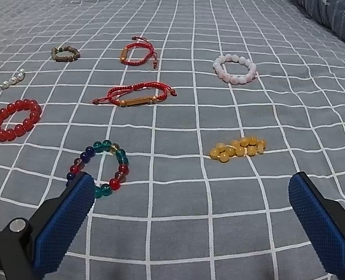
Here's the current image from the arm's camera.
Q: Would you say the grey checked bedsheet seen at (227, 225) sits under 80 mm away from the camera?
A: no
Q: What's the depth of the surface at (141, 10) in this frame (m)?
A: 0.550 m
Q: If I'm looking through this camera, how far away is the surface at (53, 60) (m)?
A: 0.356 m
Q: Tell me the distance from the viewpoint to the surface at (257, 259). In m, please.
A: 0.164 m
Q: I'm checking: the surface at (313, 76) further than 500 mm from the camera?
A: no
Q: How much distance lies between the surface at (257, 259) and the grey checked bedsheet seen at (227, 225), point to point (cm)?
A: 3.8 cm
